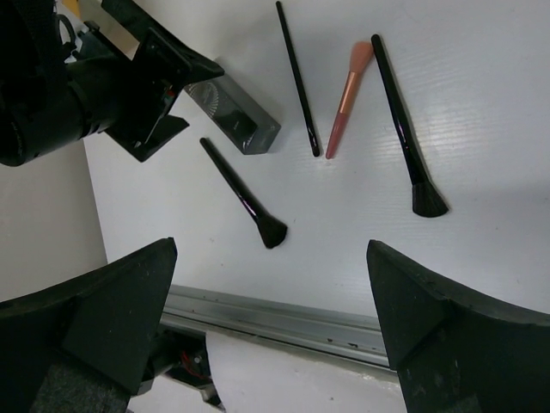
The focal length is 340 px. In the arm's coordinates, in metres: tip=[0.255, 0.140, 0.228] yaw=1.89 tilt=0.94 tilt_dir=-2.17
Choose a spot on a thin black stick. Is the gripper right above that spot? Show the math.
Thin black stick: pixel (314, 141)
Spot straight below the gripper: (423, 195)
Offset right in the picture ≈ -0.118 m
Offset up in the picture ≈ 0.048 m
Picture right, in the arm's axes = (cos(yaw), sin(yaw)) = (cos(1.89), sin(1.89)) = (-0.314, 0.949)
Picture up, in the arm's axes = (-sin(yaw), cos(yaw)) = (-0.949, -0.314)
Move = offset right × picture right + offset up × picture up = -0.118 × (-0.314, 0.949) + 0.048 × (-0.949, -0.314) = (-0.009, -0.127) m
New position = tip + move = (0.255, 0.140) + (-0.009, -0.127) = (0.246, 0.013) m
Distance to move = √((-0.009)² + (-0.127)²) = 0.127 m
Lined up (within 0.02 m)? 0.127 ≥ 0.02, so no
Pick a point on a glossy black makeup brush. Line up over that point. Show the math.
Glossy black makeup brush: pixel (271, 228)
Spot straight below the gripper: (423, 195)
Offset right in the picture ≈ -0.177 m
Offset up in the picture ≈ -0.057 m
Picture right, in the arm's axes = (cos(yaw), sin(yaw)) = (cos(1.89), sin(1.89)) = (-0.314, 0.949)
Picture up, in the arm's axes = (-sin(yaw), cos(yaw)) = (-0.949, -0.314)
Move = offset right × picture right + offset up × picture up = -0.177 × (-0.314, 0.949) + (-0.057) × (-0.949, -0.314) = (0.110, -0.150) m
New position = tip + move = (0.255, 0.140) + (0.110, -0.150) = (0.365, -0.010) m
Distance to move = √(0.110² + (-0.150)²) = 0.186 m
Lined up before the move (within 0.02 m)? 0.186 ≥ 0.02, so no
